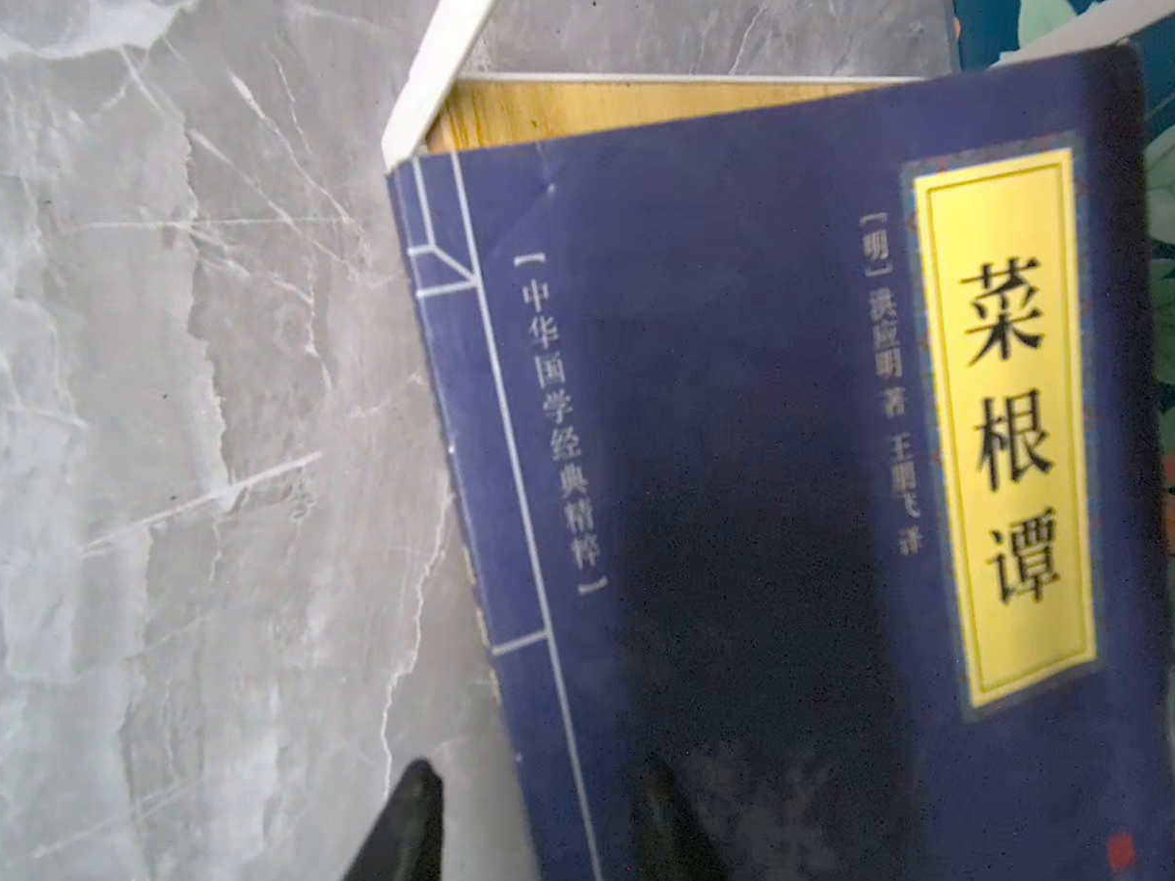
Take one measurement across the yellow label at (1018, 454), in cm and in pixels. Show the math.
Actual size ≈ 9.2 cm
Edges: (991, 162), (1040, 681)
Size in the image = sqrt((1040 - 991)^2 + (681 - 162)^2) = 521 px
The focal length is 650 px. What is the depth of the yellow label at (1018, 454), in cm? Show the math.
Distance = focal length * actual size / size in the image = 650 * 9.2 / 521 = 11.5 cm
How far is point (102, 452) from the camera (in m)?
0.140
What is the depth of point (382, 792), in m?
0.163
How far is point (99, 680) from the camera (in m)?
0.138
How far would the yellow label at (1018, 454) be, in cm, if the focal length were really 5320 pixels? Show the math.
Distance = focal length * actual size / size in the image = 5320 * 9.2 / 521 = 93.9 cm
